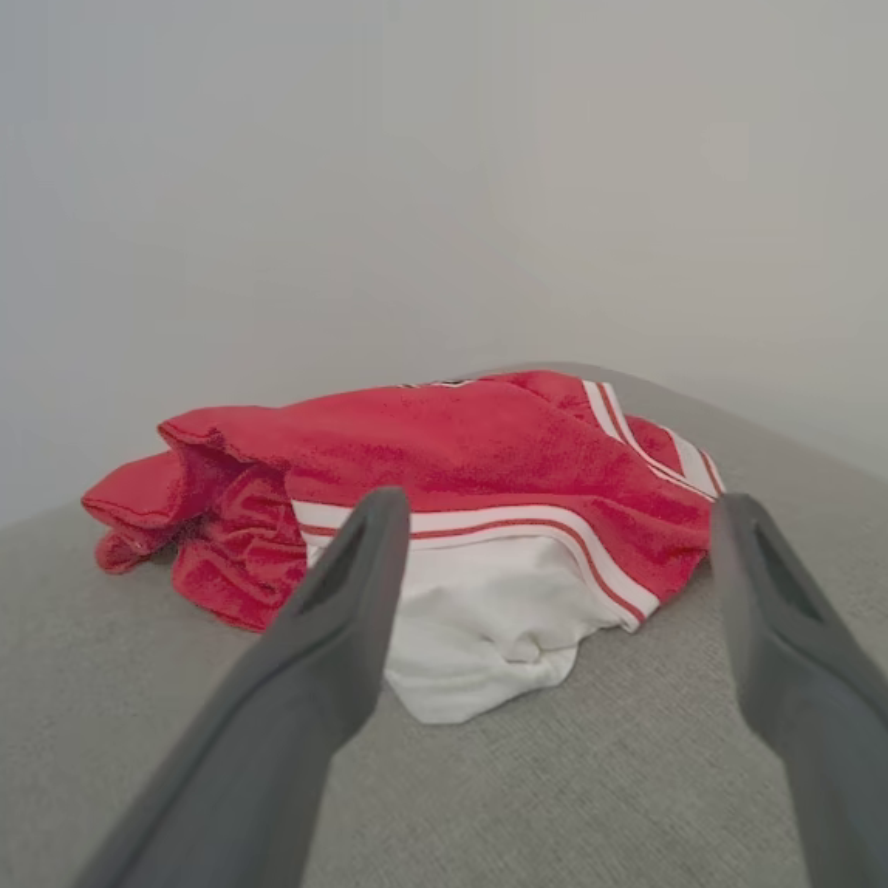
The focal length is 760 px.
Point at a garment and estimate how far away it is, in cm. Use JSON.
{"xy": [560, 492], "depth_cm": 31.6}
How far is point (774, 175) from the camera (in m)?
0.562
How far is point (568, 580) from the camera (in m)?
0.287
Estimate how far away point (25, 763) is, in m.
0.273
